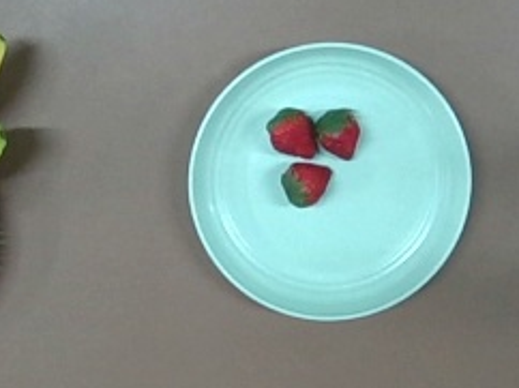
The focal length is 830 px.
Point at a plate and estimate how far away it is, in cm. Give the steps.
Pixel: (397, 230)
Edge pixels: (189, 182), (472, 182)
Size in the image = 472 - 189 = 283 px
Real size: about 20.0 cm
Depth = focal length * real size / size in the image = 830 * 20.0 / 283 = 58.7 cm
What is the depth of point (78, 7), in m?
0.595
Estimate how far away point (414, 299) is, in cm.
62.8
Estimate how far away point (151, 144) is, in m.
0.613
